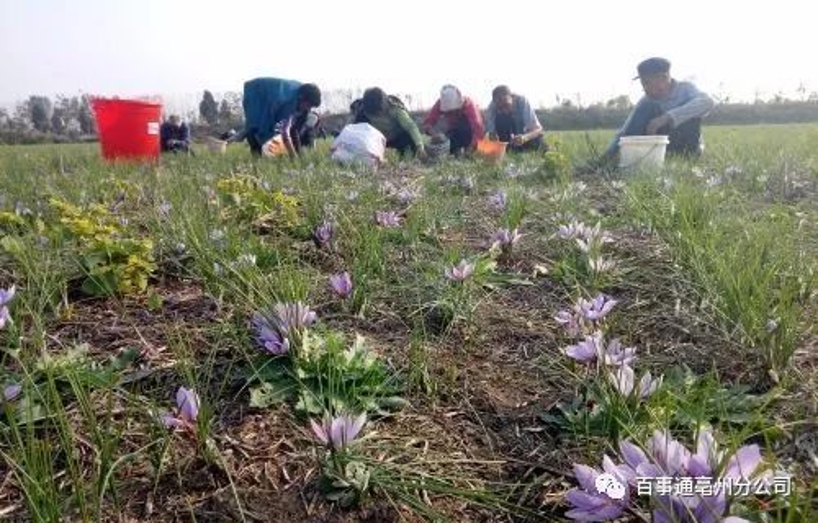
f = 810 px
- How far is the white bucket located at <642, 151> from me, looking through this camera?
- I'd estimate 4.4 metres.
- Compute the depth of point <95, 275> in camera coordinates.
- I'd say 2.6 metres.
- ok so point <251, 218> and point <604, 447>, which one is further away from the camera in this shot
- The more distant is point <251, 218>.
- How distant is the white bucket located at <642, 151> from point <534, 445>?
- I get 2.6 metres.
